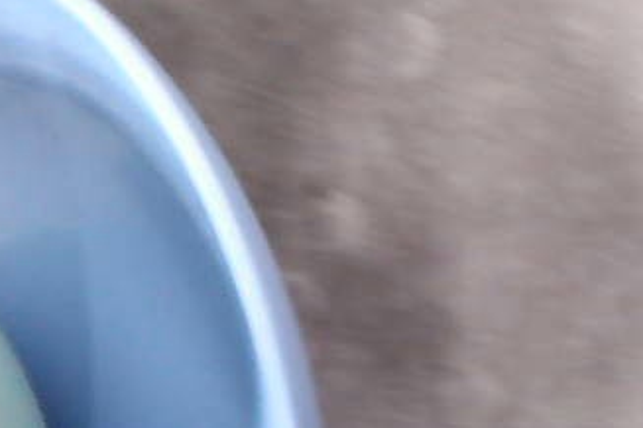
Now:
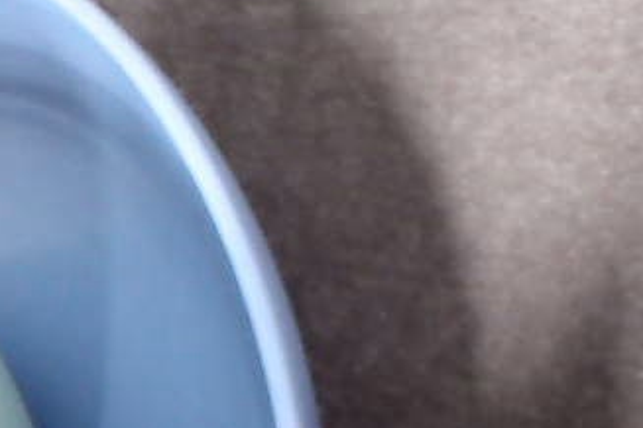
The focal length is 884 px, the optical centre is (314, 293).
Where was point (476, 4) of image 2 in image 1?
hidden
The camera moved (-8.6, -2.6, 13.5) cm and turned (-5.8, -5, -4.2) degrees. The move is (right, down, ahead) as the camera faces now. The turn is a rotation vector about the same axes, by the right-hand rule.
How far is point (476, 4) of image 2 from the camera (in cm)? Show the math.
Match in image 1: hidden, so can't triangulate
Depth by eye: about 12.5 cm
